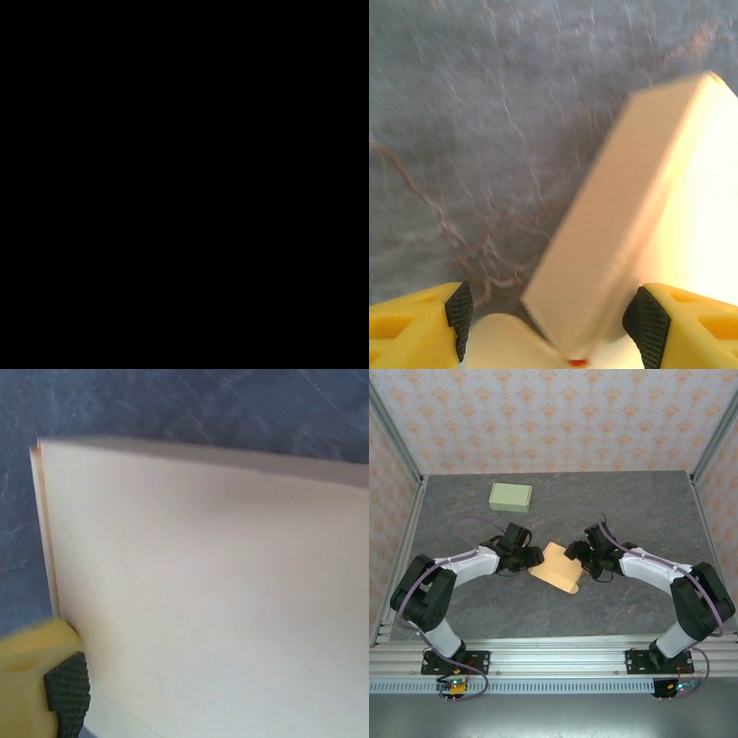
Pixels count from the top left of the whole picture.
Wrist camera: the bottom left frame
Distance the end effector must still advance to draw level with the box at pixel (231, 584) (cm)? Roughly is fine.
3 cm
